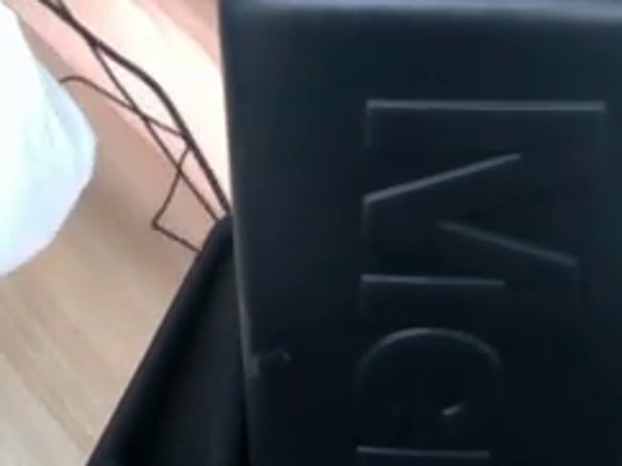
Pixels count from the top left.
the spot at column 618, row 387 depth (centimetres) = 6.9
the bottle at column 474, row 262 vs the spot at column 154, row 57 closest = bottle at column 474, row 262
deeper object, the spot at column 597, row 341 vs the spot at column 1, row 295 = spot at column 1, row 295
